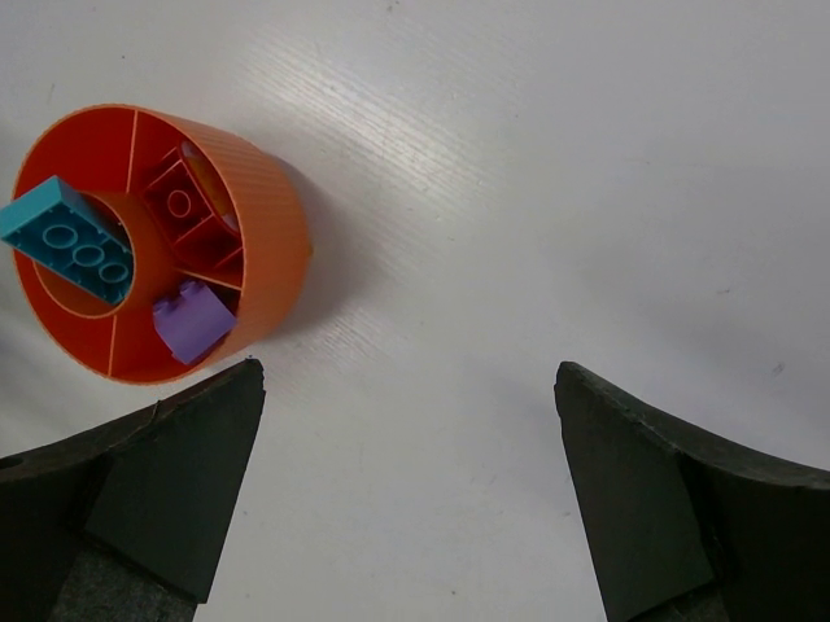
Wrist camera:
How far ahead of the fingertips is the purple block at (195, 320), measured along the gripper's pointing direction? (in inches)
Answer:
2.8 inches
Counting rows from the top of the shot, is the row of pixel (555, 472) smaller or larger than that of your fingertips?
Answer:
larger
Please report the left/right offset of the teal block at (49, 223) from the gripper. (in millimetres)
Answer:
161 millimetres to the left
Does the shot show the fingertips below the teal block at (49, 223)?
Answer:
yes
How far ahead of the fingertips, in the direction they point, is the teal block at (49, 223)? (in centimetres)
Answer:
8.9 centimetres
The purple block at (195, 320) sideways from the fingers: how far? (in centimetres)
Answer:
10.6 centimetres to the left
